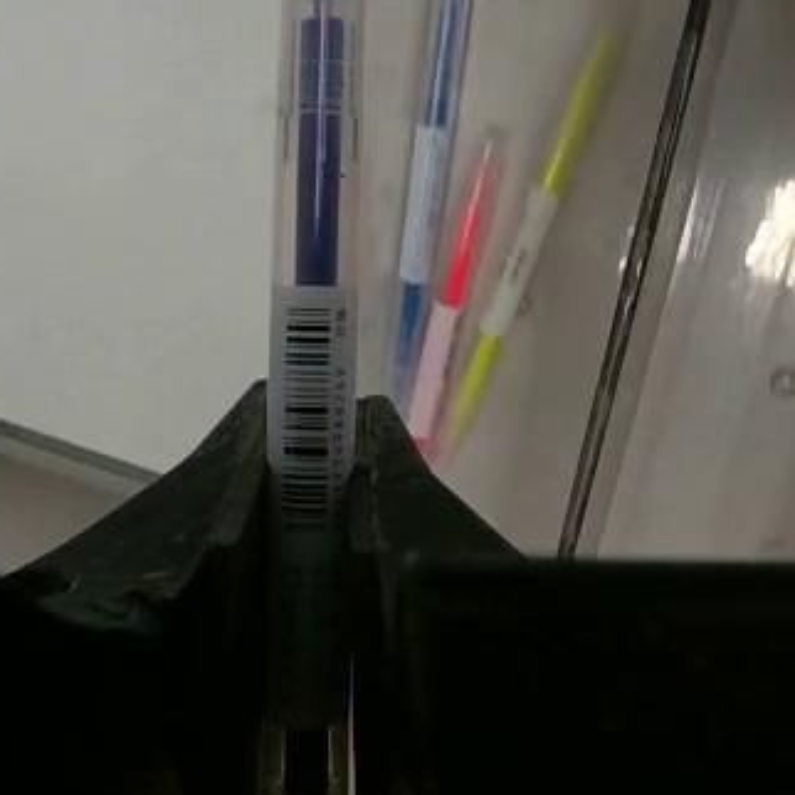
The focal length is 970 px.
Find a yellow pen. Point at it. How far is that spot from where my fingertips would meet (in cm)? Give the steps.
Where the fingertips would meet: pixel (320, 414), depth ≈ 14.9 cm
Yellow pen: pixel (588, 92), depth ≈ 26.0 cm
Forward = object depth - fingertip depth = 26.0 - 14.9 = 11.1 cm
Right of the fingertips ≈ 6.7 cm
Down from the fingertips ≈ -7.4 cm
Total distance = √(forward² + right² + down²) = √(11.1² + 6.7² + (-7.4)²) = 14.9 cm
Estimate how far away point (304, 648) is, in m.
0.11
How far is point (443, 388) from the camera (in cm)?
30.8
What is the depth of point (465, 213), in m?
0.28
